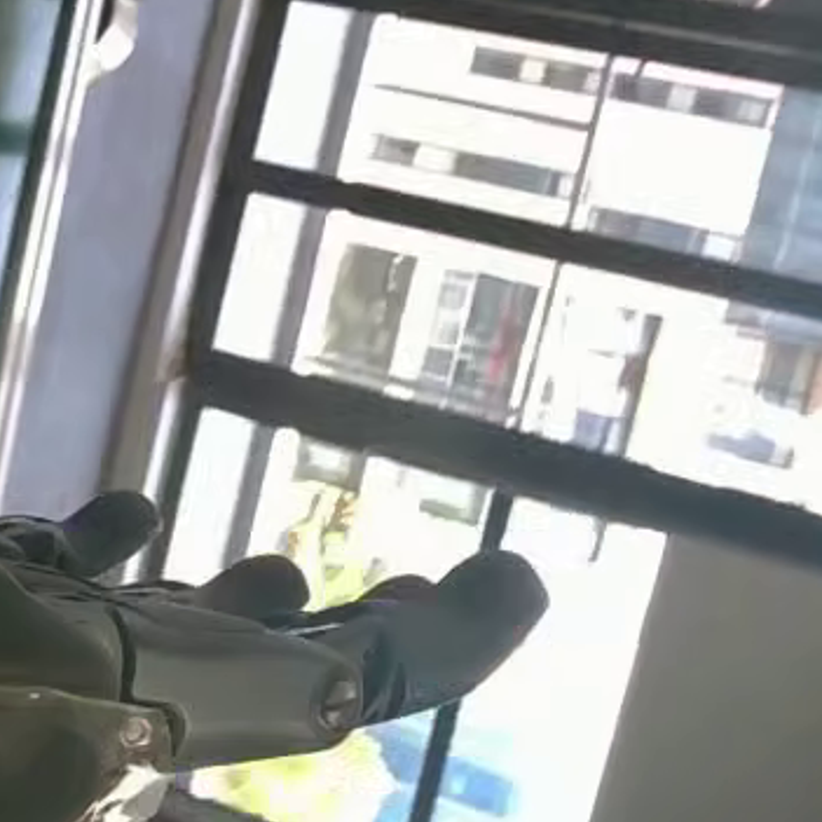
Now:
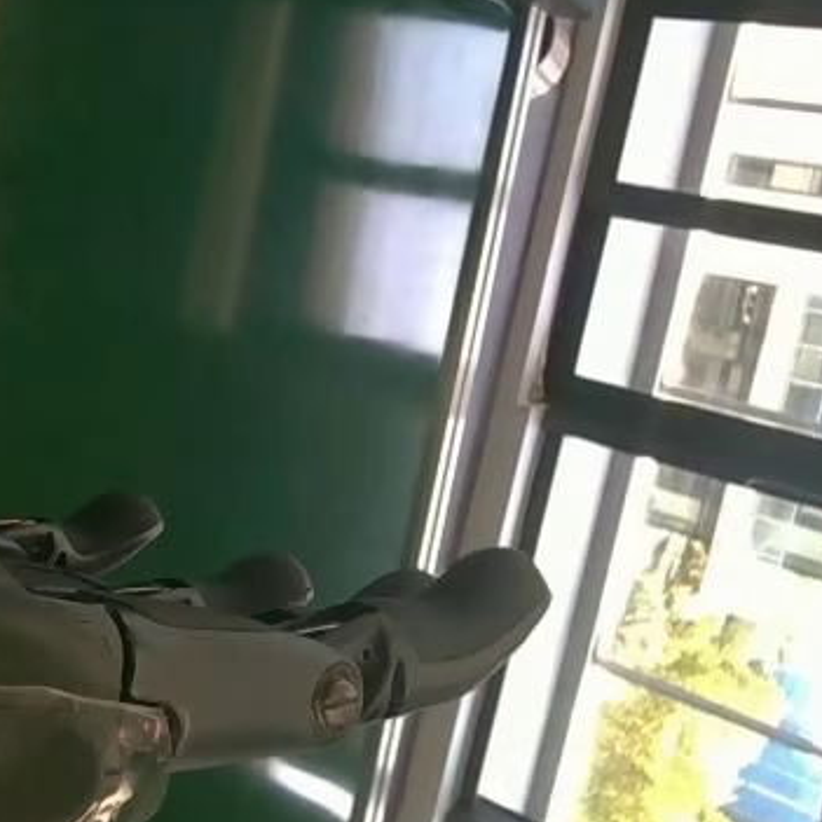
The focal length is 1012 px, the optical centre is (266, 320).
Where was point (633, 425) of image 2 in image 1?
[273, 396]
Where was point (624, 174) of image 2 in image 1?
[262, 152]
